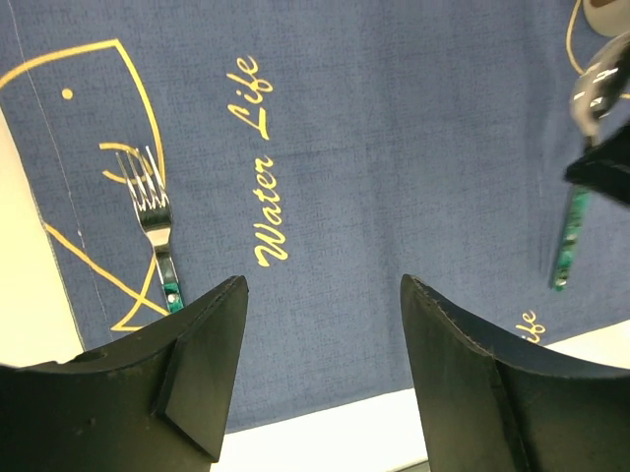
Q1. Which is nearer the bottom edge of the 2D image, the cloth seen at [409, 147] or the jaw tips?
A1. the jaw tips

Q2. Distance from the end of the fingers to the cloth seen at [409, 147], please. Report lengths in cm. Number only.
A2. 20.3

